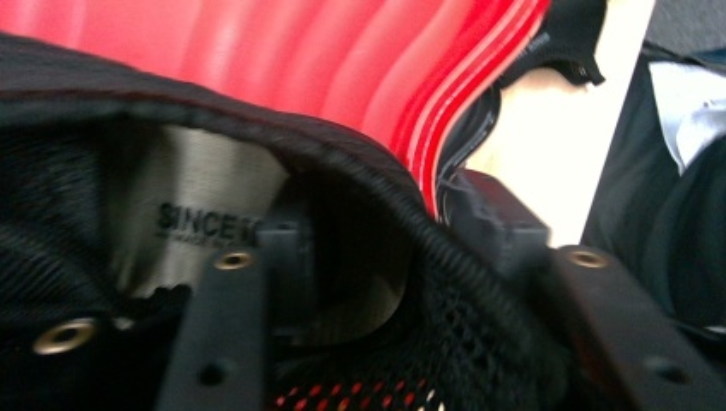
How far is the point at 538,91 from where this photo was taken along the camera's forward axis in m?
0.44

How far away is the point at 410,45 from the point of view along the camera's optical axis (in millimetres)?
178

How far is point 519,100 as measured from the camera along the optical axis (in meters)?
0.45

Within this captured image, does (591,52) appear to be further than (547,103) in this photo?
No

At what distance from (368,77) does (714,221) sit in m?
0.44

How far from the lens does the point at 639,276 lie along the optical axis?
0.45 metres

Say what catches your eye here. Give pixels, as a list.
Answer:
- shoe (446, 315)

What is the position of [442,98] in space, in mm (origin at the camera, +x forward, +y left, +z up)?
(178, -38, 52)

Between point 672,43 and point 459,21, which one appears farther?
point 672,43

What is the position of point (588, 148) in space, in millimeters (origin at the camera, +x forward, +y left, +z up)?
(427, -260, 67)

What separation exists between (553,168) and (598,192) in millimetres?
101

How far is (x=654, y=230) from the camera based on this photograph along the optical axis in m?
0.44

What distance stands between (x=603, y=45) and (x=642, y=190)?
0.18 m

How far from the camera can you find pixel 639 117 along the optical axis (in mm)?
466

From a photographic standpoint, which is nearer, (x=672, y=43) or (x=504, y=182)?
(x=504, y=182)

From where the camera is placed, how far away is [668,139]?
440 mm

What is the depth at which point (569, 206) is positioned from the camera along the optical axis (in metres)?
0.43

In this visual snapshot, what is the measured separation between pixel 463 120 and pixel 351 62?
0.723 ft
